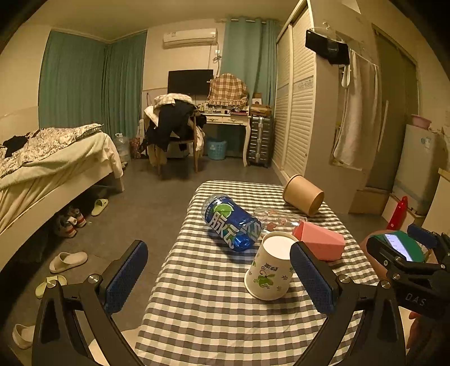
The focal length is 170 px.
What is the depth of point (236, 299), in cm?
20.7
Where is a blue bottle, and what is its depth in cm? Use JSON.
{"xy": [235, 225], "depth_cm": 27.1}
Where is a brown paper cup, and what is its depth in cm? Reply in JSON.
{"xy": [300, 192], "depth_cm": 40.0}
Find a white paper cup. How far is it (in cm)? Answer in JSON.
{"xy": [267, 277], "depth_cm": 19.4}
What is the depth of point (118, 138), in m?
2.289
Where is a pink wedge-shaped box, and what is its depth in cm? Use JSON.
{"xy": [327, 244], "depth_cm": 24.1}
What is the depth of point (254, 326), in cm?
16.7
